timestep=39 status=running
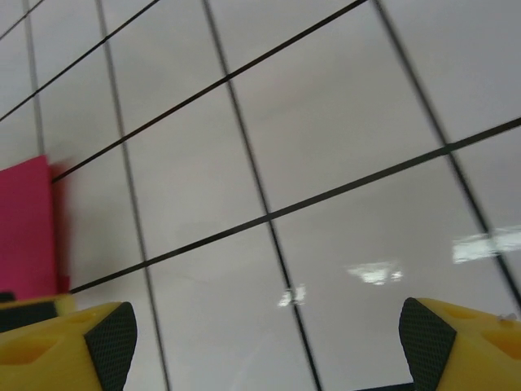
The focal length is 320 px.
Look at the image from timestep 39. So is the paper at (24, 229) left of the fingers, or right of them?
left
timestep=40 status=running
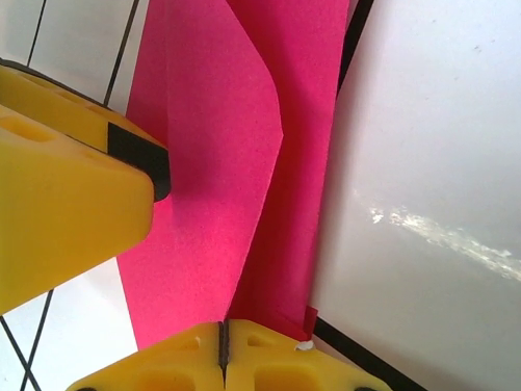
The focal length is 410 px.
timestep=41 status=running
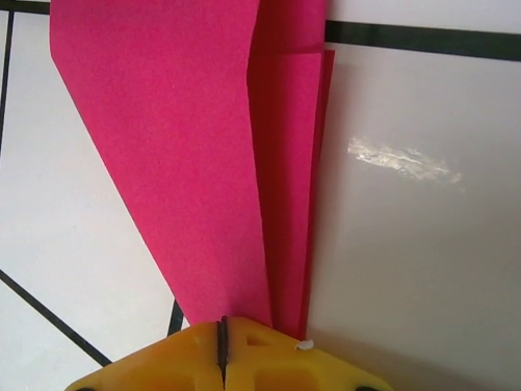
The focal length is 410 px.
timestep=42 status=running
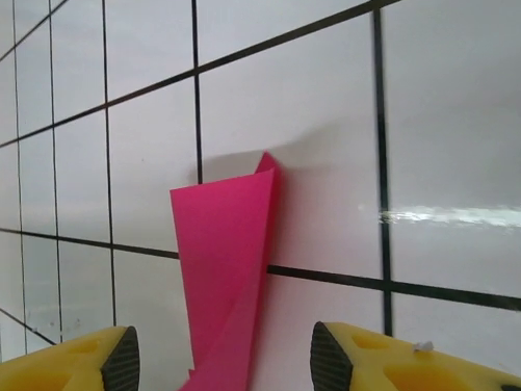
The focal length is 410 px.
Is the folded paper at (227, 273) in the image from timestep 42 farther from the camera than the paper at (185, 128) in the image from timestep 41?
yes
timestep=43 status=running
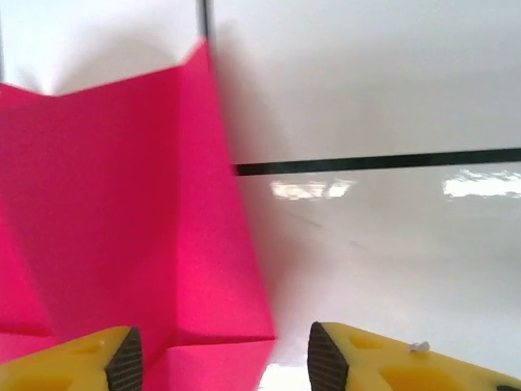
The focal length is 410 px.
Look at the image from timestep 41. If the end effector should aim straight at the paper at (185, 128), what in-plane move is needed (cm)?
left by 0.9 / up by 4.4
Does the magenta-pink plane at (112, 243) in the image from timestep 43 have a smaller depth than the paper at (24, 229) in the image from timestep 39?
yes
